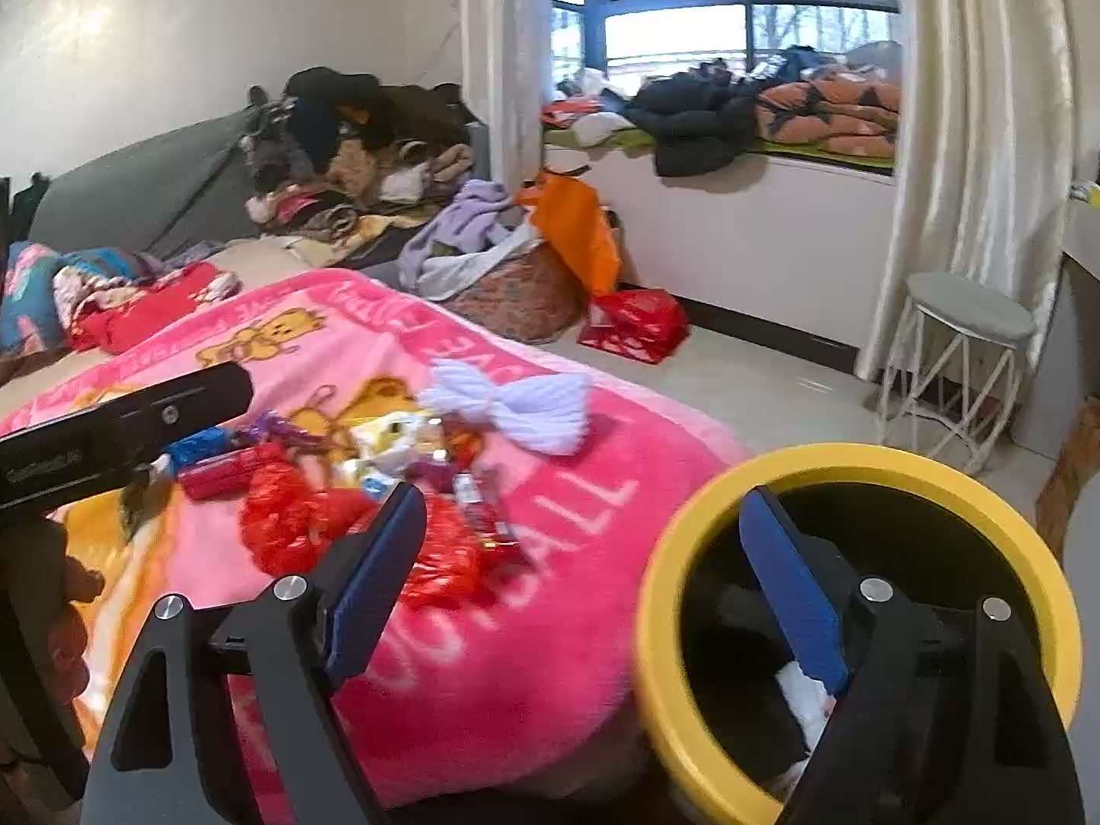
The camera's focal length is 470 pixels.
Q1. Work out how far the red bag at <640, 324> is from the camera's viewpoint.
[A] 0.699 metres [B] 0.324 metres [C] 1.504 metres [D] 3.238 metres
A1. C

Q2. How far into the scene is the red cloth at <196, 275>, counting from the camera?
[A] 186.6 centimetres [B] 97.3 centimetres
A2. B

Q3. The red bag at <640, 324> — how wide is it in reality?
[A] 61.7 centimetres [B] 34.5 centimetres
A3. B

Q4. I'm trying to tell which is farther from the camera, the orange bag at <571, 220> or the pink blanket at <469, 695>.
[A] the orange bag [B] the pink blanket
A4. A

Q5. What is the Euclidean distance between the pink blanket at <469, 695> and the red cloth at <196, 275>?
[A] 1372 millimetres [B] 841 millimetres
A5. A

